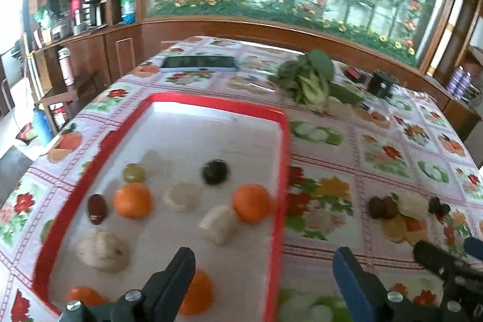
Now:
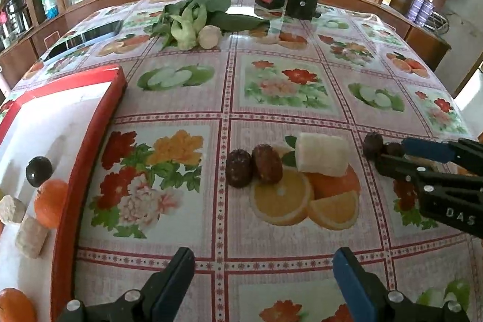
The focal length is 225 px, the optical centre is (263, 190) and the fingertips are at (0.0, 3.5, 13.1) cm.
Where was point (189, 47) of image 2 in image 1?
[319, 110]
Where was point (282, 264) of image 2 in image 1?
[398, 263]
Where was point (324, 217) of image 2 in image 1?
[412, 242]
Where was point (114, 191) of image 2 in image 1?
[296, 206]
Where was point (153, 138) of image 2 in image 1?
[316, 176]
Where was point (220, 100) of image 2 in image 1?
[352, 161]
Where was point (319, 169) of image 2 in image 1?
[413, 214]
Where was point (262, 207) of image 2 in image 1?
[386, 231]
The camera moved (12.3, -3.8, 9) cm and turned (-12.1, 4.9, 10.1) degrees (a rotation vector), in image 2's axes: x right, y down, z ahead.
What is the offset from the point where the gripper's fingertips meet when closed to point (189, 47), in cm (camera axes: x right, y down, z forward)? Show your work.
Match in image 1: (319, 110)
Lens distortion: too large to triangulate
Estimated depth ≈ 22.0 cm
Right of the camera ≈ -8.9 cm
Down from the camera ≈ -17.2 cm
From the fingertips = (right, down, depth) - fingertips = (-8.9, -17.2, 22.0) - (0.0, 3.5, 13.1) = (-8.9, -20.7, 8.9) cm
If I closed now, would that point be between the fingertips? no
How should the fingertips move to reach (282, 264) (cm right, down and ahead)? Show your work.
Match in image 1: (398, 263)
Lens distortion: too large to triangulate
Estimated depth ≈ 13.5 cm
Right of the camera ≈ 1.2 cm
Down from the camera ≈ 4.6 cm
From the fingertips = (right, down, depth) - fingertips = (1.2, 4.6, 13.5) - (0.0, 3.5, 13.1) = (1.2, 1.1, 0.4) cm
If I closed now, would that point be between the fingertips? maybe
